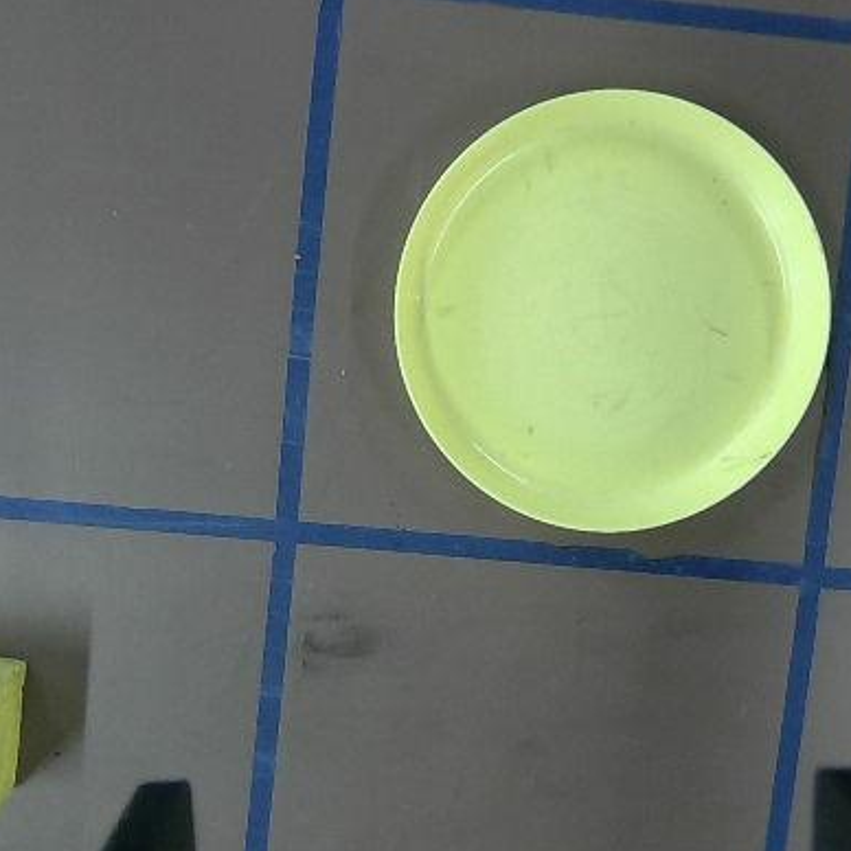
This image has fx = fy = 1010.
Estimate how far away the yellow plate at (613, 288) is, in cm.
42.9
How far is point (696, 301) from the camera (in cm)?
44.2
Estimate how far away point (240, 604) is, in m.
0.451
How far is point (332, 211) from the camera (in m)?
0.437
